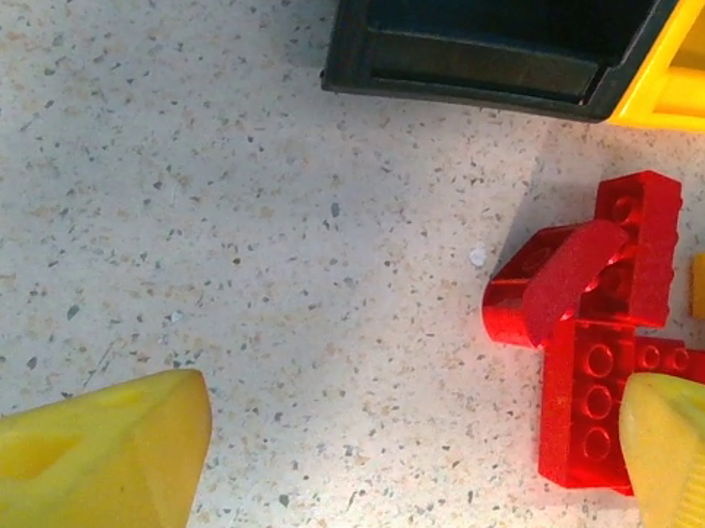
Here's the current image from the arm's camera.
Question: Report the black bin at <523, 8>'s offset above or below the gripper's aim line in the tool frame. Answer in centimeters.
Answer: It's 3.1 cm up.

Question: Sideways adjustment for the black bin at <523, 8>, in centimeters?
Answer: Approximately 4.9 cm right.

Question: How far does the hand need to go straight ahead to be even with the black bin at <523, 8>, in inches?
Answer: Around 8.1 in forward.

